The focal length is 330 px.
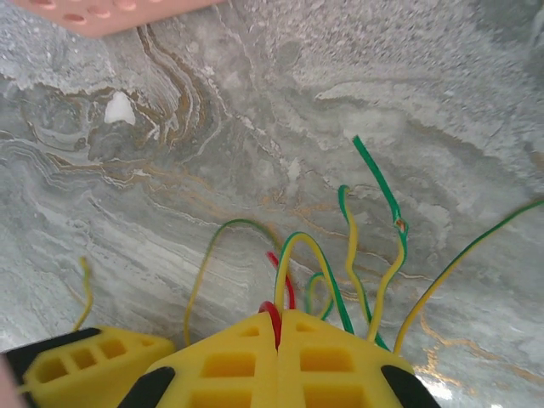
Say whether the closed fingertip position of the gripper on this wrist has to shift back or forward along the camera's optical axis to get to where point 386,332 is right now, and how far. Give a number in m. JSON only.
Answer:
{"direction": "forward", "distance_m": 0.044}

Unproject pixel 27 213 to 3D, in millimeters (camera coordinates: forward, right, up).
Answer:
(206, -154, -6)

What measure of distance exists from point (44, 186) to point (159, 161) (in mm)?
86

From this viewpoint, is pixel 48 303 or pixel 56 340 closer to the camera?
pixel 56 340

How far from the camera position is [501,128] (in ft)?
0.40

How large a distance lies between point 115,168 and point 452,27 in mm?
172

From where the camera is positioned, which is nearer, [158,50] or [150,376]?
[150,376]

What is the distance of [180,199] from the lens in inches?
6.64

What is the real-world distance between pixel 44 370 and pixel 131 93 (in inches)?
5.32

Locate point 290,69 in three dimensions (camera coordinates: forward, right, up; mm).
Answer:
(147, 8, 60)

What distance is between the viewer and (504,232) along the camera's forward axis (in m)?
0.12

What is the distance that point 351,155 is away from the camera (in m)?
0.14

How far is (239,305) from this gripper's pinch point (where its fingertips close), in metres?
0.07

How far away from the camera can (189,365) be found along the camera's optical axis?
0.07 metres

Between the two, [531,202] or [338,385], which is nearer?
[338,385]

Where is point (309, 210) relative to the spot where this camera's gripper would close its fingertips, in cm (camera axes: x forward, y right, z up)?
(5.3, 1.5, 3.3)

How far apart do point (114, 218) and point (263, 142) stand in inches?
3.79

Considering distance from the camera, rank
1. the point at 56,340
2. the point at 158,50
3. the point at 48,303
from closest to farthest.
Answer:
the point at 56,340, the point at 158,50, the point at 48,303

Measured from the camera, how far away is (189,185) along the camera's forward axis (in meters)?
0.17

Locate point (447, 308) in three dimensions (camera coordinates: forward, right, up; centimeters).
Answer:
(12.9, 6.8, -4.1)

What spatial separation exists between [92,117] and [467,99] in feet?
0.61

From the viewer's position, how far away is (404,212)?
13.4cm

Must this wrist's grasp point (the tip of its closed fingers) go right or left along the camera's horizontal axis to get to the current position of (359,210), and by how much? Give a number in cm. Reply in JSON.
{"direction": "right", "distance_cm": 3.5}

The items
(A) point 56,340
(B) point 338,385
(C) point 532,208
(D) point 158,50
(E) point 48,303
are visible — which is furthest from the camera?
(E) point 48,303

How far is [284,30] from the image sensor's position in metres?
0.15

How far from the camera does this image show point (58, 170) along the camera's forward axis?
0.20 metres
